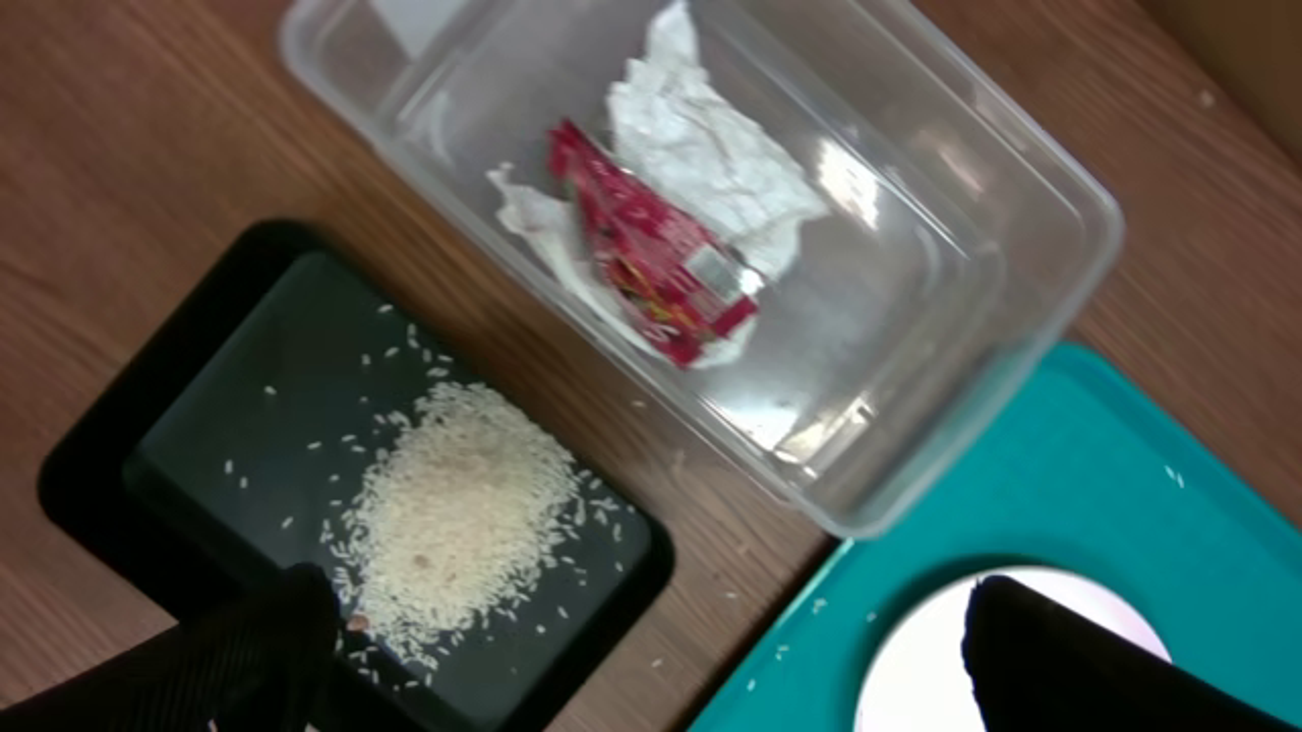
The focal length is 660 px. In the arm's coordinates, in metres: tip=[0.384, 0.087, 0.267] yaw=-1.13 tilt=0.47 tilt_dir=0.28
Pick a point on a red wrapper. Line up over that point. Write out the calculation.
Red wrapper: at (666, 265)
Where the gripper would land: (610, 432)
Gap right in the picture ≈ 0.025 m
Gap up in the picture ≈ 0.086 m
Picture right, in the arm's axes = (cos(yaw), sin(yaw)) = (cos(-1.13), sin(-1.13)) = (0.427, -0.904)
Picture up, in the arm's axes = (-sin(yaw), cos(yaw)) = (0.904, 0.427)
Move = gap right × picture right + gap up × picture up = 0.025 × (0.427, -0.904) + 0.086 × (0.904, 0.427) = (0.088, 0.014) m
Goal = tip + move = (0.384, 0.087) + (0.088, 0.014) = (0.472, 0.101) m
Distance to move = √(0.088² + 0.014²) = 0.089 m
Lined up to begin with (within 0.02 m)? 0.089 ≥ 0.02, so no
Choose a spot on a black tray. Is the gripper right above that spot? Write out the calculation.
Black tray: at (277, 324)
Where the gripper would land: (610, 432)
Gap right in the picture ≈ -0.180 m
Gap up in the picture ≈ 0.057 m
Picture right, in the arm's axes = (cos(yaw), sin(yaw)) = (cos(-1.13), sin(-1.13)) = (0.427, -0.904)
Picture up, in the arm's axes = (-sin(yaw), cos(yaw)) = (0.904, 0.427)
Move = gap right × picture right + gap up × picture up = -0.180 × (0.427, -0.904) + 0.057 × (0.904, 0.427) = (-0.025, 0.187) m
Goal = tip + move = (0.384, 0.087) + (-0.025, 0.187) = (0.359, 0.274) m
Distance to move = √((-0.025)² + 0.187²) = 0.189 m
Lined up (within 0.02 m)? 0.189 ≥ 0.02, so no
